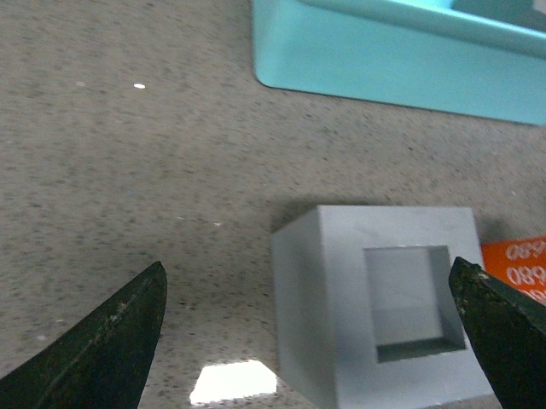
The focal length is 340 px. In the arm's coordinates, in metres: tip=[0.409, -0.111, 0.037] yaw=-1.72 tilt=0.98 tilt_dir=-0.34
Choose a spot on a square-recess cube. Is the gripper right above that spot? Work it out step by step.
Square-recess cube: pixel (372, 336)
Spot straight below the gripper: (235, 316)
Offset right in the picture ≈ 0.046 m
Offset up in the picture ≈ -0.014 m
Picture right, in the arm's axes = (cos(yaw), sin(yaw)) = (cos(-1.72), sin(-1.72)) = (-0.149, -0.989)
Picture up, in the arm's axes = (-sin(yaw), cos(yaw)) = (0.989, -0.149)
Move = offset right · picture right + offset up · picture up = 0.046 · (-0.149, -0.989) + (-0.014) · (0.989, -0.149) = (-0.021, -0.043) m
Target = tip + move = (0.409, -0.111) + (-0.021, -0.043) = (0.388, -0.154) m
Distance to move = √((-0.021)² + (-0.043)²) = 0.048 m
Lined up (within 0.02 m)? 0.048 ≥ 0.02, so no
